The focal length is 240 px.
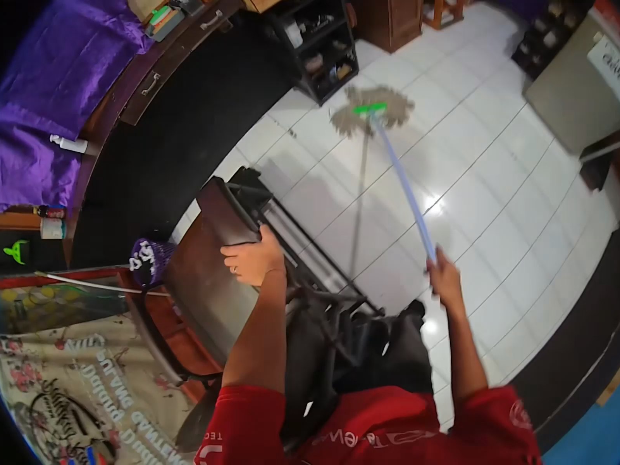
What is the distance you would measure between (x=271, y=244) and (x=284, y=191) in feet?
3.049

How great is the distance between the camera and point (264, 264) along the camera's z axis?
44.2 centimetres

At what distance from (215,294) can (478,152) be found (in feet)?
5.376

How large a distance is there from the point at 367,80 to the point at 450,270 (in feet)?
4.254

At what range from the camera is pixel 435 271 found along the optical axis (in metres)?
0.415

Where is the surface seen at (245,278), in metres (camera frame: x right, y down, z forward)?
(-0.129, 0.090, 0.458)

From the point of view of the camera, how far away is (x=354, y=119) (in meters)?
1.229

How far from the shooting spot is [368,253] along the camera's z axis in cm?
121.5

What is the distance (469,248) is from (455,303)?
84.9cm

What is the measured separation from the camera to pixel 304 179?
1.324m

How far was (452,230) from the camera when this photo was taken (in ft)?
3.317

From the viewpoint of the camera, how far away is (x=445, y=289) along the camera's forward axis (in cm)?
37.3

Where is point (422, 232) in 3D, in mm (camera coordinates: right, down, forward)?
(270, 0, 527)

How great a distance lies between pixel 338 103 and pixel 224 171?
841 millimetres

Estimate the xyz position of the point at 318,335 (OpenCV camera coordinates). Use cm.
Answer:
(1.6, 22.4, 48.5)

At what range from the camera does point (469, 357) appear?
0.980 feet

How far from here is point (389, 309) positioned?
1182 mm
